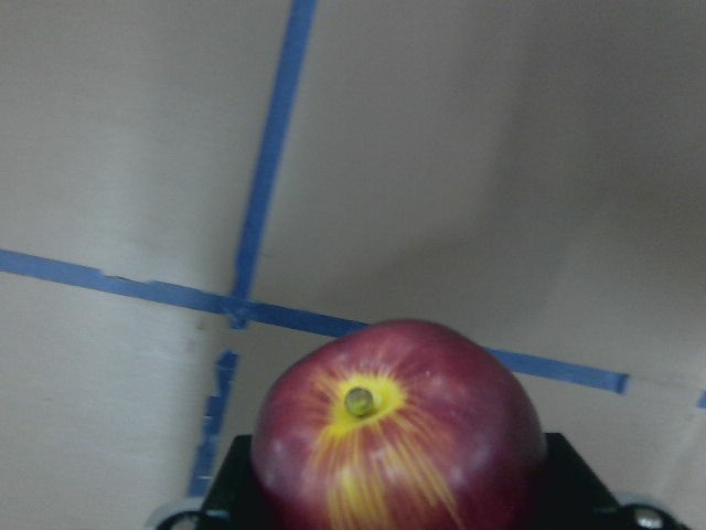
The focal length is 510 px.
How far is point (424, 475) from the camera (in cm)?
11.9
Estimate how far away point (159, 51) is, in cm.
20.9
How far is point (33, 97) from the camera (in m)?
0.211
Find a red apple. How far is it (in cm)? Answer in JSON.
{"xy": [398, 427], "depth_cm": 12.6}
